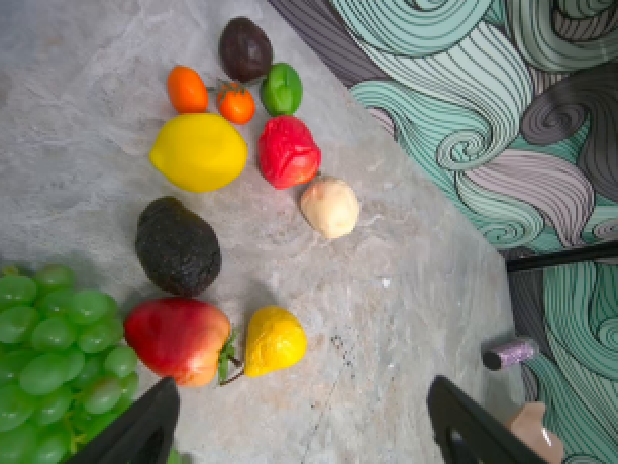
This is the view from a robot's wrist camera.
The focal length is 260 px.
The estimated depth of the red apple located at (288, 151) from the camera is 11.0 in.
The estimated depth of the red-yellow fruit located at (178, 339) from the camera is 7.0 in.
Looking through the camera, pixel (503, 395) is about 22.7 in away.
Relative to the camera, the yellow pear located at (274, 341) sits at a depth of 8.6 in.
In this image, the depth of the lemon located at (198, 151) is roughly 8.5 in.
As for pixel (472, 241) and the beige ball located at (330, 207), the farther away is pixel (472, 241).
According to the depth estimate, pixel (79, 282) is 7.3 in from the camera.
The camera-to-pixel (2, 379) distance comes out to 4.9 in.
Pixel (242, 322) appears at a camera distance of 10.0 in.
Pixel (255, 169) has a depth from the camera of 12.5 in.
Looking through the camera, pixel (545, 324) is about 28.9 in away.
